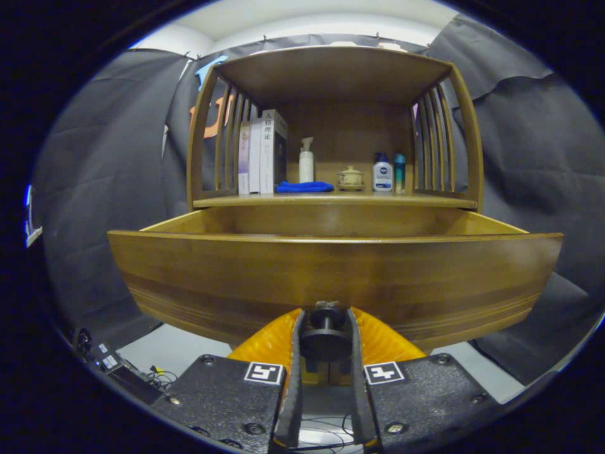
wooden cabinet position in the image	(333, 126)
line length the white lotion bottle at (383, 174) to the surface at (329, 243)	0.539 m.
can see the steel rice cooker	No.
white pump bottle position in the image	(307, 160)
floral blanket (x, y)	Not in view.
